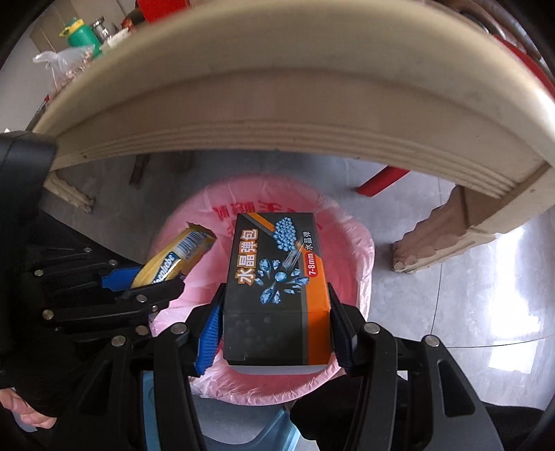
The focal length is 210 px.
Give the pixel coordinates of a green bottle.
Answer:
(78, 35)

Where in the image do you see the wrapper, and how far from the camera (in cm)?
(173, 257), 14.8 cm

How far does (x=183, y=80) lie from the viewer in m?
0.08

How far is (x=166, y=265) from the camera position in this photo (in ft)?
0.47

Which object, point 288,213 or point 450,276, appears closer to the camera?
point 288,213

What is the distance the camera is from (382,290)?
0.42m

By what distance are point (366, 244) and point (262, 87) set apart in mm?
165

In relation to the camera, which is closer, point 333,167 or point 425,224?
point 425,224

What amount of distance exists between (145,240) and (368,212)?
2.051 ft

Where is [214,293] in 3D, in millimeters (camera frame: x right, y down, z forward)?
(-106, 102, 350)

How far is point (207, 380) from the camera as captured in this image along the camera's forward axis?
0.18m

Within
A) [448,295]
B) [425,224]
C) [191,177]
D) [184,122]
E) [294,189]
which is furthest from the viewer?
[191,177]

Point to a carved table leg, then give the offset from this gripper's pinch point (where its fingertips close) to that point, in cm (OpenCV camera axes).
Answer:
(447, 236), offset (22.9, -3.4, 8.7)

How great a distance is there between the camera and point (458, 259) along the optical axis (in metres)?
0.40

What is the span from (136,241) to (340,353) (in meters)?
0.67

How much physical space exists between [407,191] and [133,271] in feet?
1.94

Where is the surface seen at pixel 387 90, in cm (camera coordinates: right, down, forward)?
(4.9, -6.3, 6.7)

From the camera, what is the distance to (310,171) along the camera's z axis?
54.1 cm

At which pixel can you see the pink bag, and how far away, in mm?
(350, 250), 200 mm

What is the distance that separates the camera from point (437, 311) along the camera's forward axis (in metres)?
0.38

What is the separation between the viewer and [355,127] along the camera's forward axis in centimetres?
10.9
